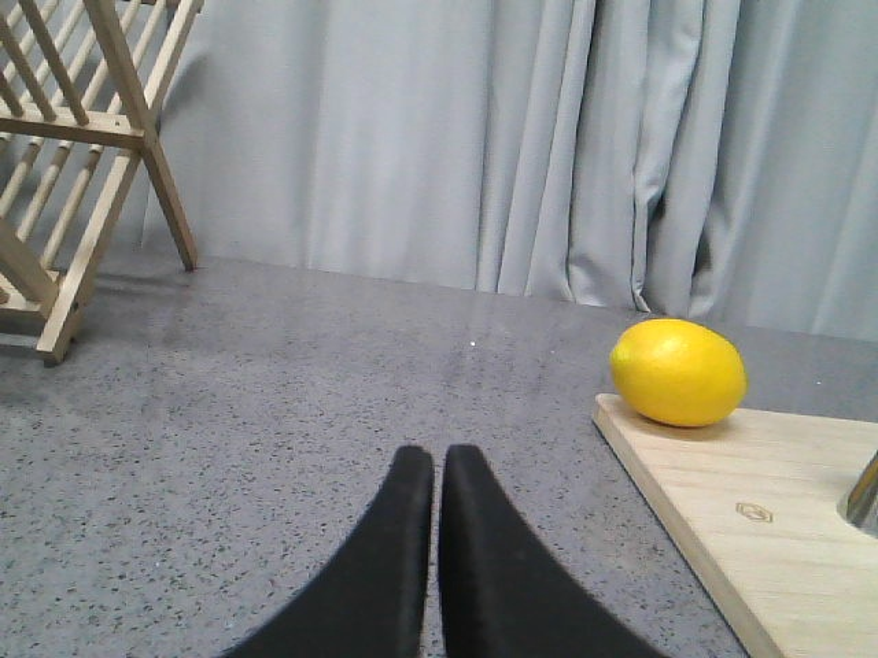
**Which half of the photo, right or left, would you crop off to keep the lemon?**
Left.

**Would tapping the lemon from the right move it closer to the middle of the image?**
Yes.

